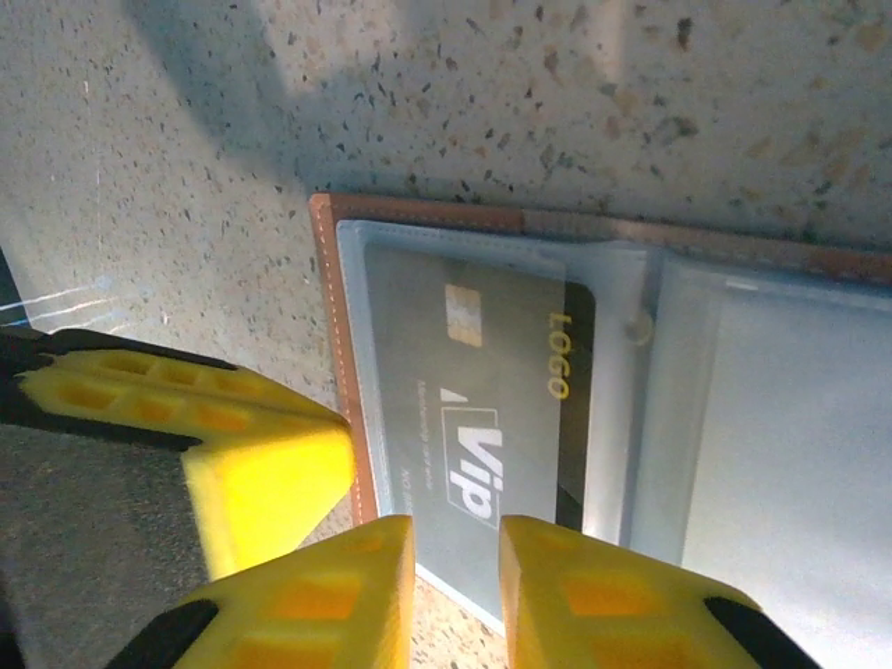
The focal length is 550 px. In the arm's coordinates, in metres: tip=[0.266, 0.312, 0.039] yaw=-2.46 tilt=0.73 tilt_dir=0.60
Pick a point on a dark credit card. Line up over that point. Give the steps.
Dark credit card: pixel (481, 347)
Spot straight below the gripper: (546, 467)
Offset right in the picture ≈ -0.017 m
Offset up in the picture ≈ 0.022 m
Picture right, in the arm's axes = (cos(yaw), sin(yaw)) = (cos(-2.46), sin(-2.46)) = (-0.777, -0.630)
Picture up, in the arm's axes = (-sin(yaw), cos(yaw)) = (0.630, -0.777)
Move = offset right × picture right + offset up × picture up = -0.017 × (-0.777, -0.630) + 0.022 × (0.630, -0.777) = (0.027, -0.006) m
Goal = tip + move = (0.266, 0.312) + (0.027, -0.006) = (0.293, 0.306) m
Distance to move = √(0.027² + (-0.006)²) = 0.028 m
Lined up already (within 0.02 m)? 0.028 ≥ 0.02, so no
